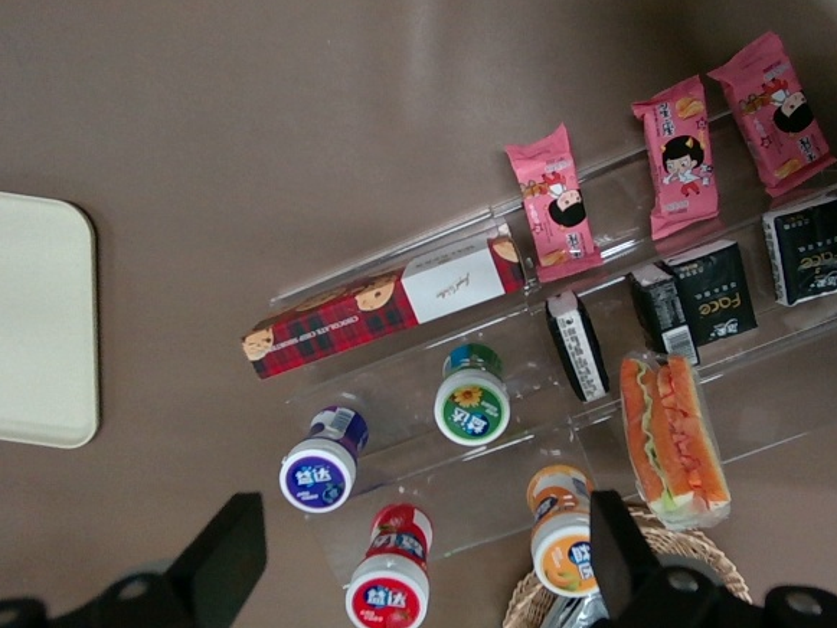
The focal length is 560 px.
depth check: the sandwich vs the red cookie box, which is farther
Answer:
red cookie box
how big is the sandwich lengthwise
Answer in centimetres.
Answer:
11.1
Give your best guess for how wide the sandwich is. Answer in centimetres.
Answer:
5.0
